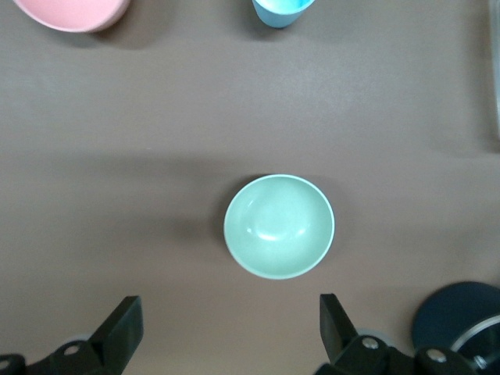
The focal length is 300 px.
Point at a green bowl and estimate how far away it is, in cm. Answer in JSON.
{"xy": [278, 222], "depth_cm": 41.1}
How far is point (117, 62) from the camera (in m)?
0.375
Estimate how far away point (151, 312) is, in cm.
45.5
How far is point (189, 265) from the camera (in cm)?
43.7
